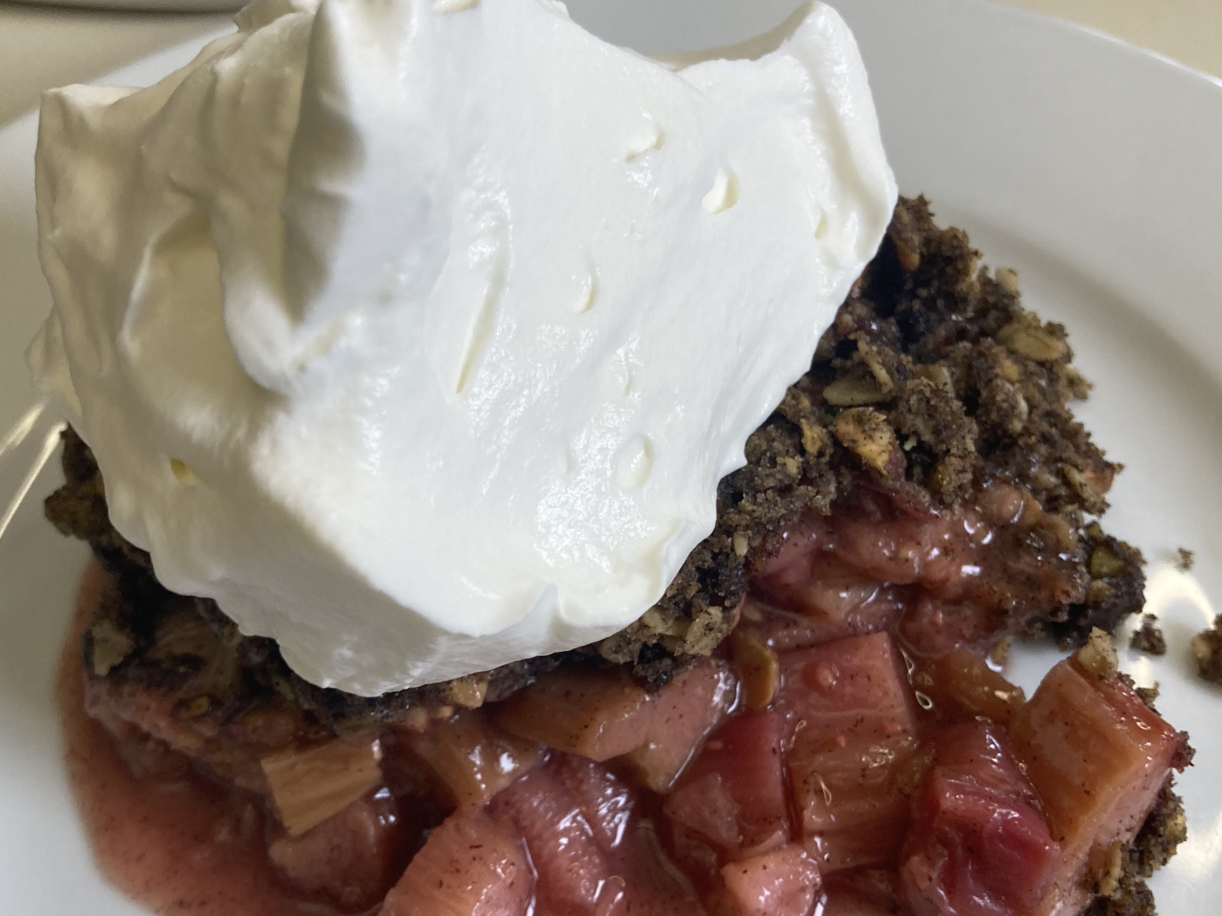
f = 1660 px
the whipped cream dollop seen at x=445, y=298 distance from viewpoint	5 inches
distance from camera to the spot at pixel x=1191, y=403	8 inches
range to the spot at pixel x=906, y=832	7 inches
the spot at pixel x=517, y=843 depth estimate	7 inches
the spot at pixel x=512, y=872 camera distance	7 inches
